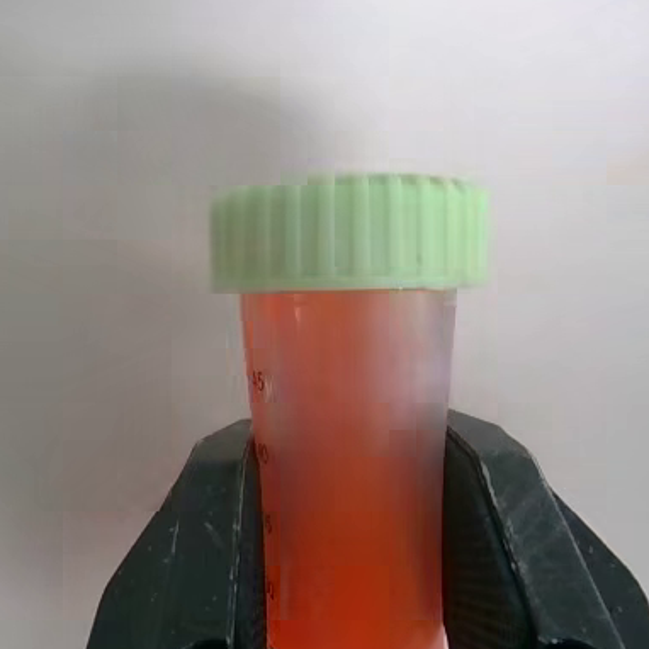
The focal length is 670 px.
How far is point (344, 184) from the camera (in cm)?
6.9
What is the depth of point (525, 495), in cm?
7.0
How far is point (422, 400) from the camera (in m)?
0.08
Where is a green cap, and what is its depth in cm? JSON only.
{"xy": [354, 231], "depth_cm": 7.0}
